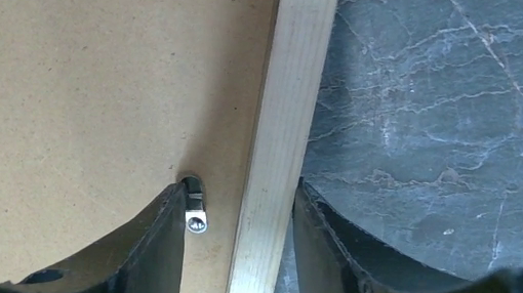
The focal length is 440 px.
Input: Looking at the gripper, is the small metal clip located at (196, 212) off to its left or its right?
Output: Left.
